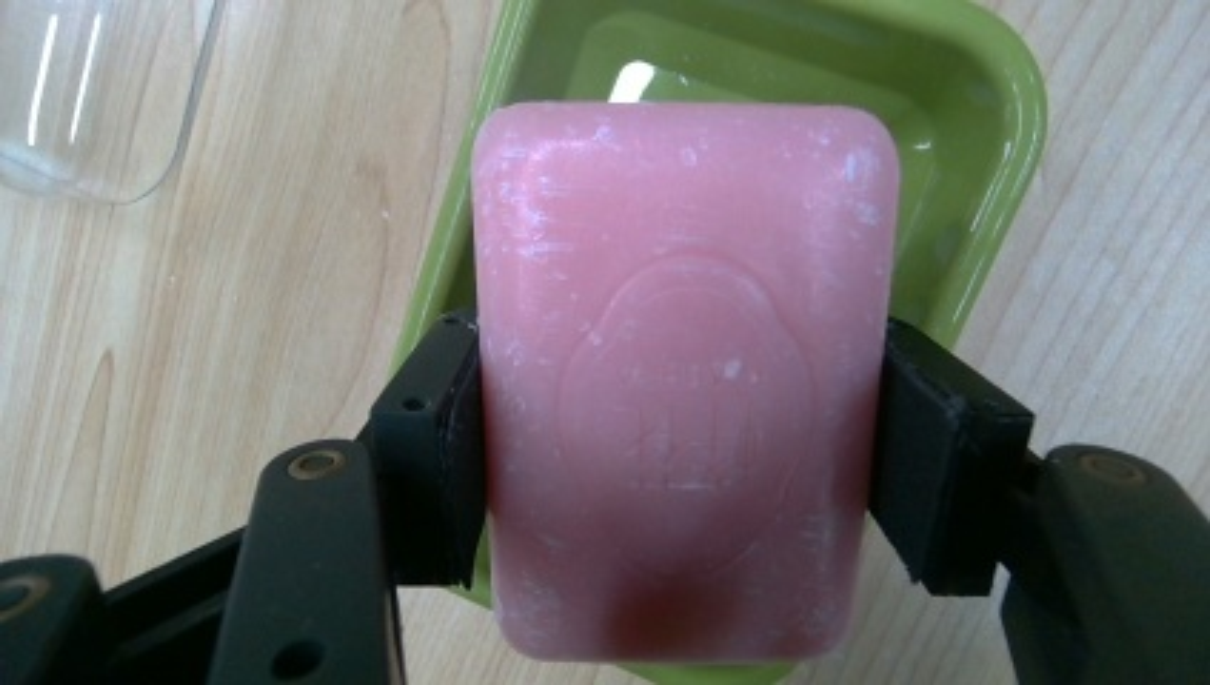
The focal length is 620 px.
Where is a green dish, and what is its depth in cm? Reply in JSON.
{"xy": [917, 61], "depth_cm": 10.2}
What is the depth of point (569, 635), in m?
0.075
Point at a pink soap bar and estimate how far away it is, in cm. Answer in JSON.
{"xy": [686, 221], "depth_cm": 6.5}
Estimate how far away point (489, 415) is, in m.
0.075
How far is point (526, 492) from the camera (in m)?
0.071
